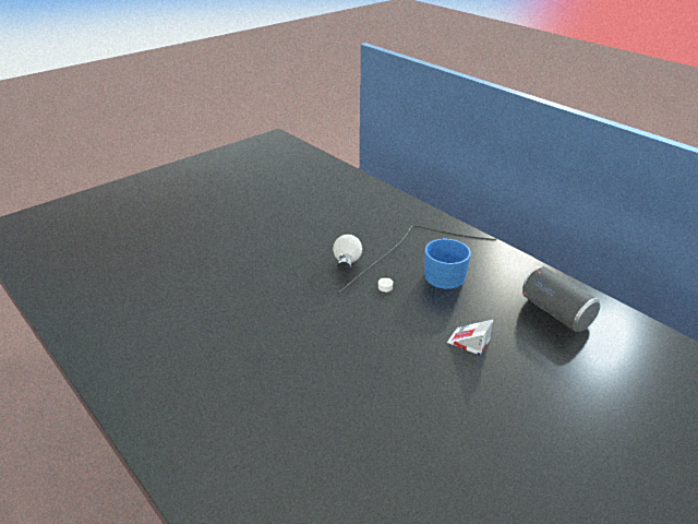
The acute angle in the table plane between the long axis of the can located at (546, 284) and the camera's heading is 34 deg.
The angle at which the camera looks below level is 35 deg.
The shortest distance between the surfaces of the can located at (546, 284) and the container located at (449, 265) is 4.2 inches.
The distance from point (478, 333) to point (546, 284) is 6.7 inches.
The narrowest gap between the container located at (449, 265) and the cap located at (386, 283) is 2.7 inches.
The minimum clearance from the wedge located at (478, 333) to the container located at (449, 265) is 4.3 inches.
